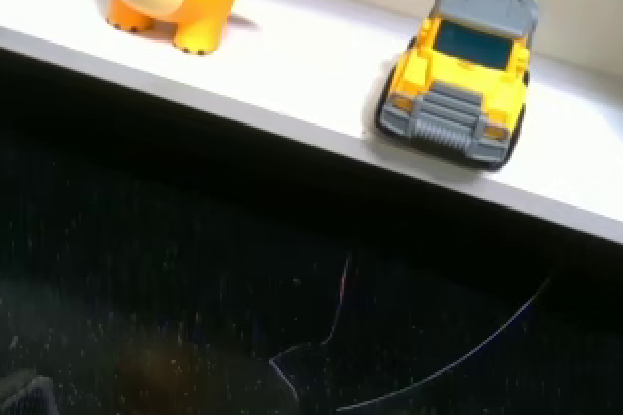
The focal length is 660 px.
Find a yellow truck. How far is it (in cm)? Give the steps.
Position in the image: (454, 98)
Endpoints: (414, 43), (529, 81)
Size in pixels = sqrt((529 - 414)**2 + (81 - 43)**2) = 121 px
Actual size ~ 5.1 cm
Depth = focal length * actual size / size in pixels = 660 * 5.1 / 121 = 27.8 cm
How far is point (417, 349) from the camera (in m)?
0.329
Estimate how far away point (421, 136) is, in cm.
27.0
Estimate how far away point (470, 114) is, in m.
0.263
